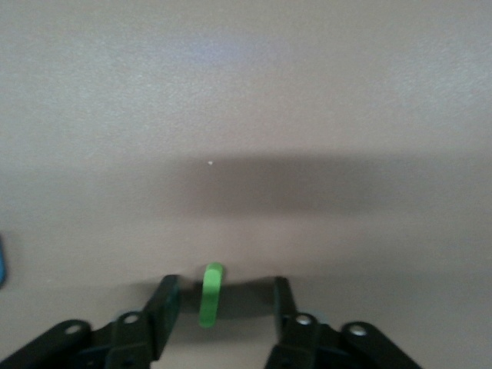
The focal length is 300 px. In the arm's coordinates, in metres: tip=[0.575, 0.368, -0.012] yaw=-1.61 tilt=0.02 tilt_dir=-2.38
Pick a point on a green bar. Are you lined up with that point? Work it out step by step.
Green bar: pixel (212, 277)
Spot straight below the gripper: (228, 294)
Error right in the picture: about -0.007 m
Error up in the picture: about 0.016 m
Picture right, in the arm's axes = (cos(yaw), sin(yaw)) = (cos(-1.61), sin(-1.61)) = (-0.039, -0.999)
Picture up, in the arm's axes = (-sin(yaw), cos(yaw)) = (0.999, -0.039)
Move = error right * picture right + error up * picture up = -0.007 * (-0.039, -0.999) + 0.016 * (0.999, -0.039) = (0.016, 0.006) m
Goal = tip + move = (0.575, 0.368) + (0.016, 0.006) = (0.591, 0.374) m
Length of the move = sqrt(0.016^2 + 0.006^2) = 0.017 m
Lined up (within 0.02 m)? 0.017 < 0.02, so yes
